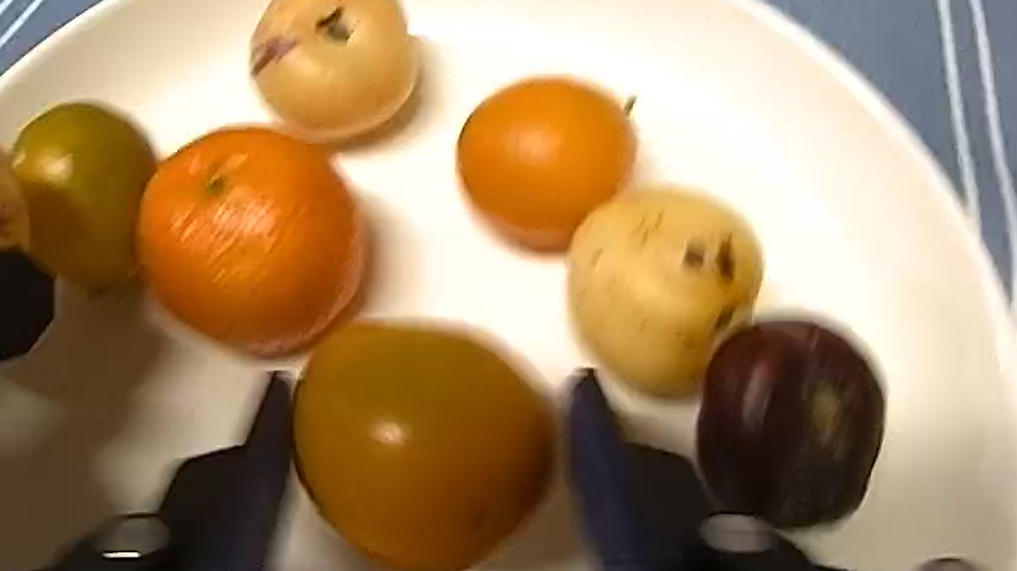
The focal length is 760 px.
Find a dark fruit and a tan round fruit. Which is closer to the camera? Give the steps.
Dark fruit: pixel (792, 404), depth ≈ 11.6 cm
Tan round fruit: pixel (331, 40), depth ≈ 16.7 cm
Depths: 11.6 < 16.7
Closer to the camera: dark fruit
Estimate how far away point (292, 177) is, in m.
0.14
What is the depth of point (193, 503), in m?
0.09
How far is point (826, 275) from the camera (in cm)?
14.9
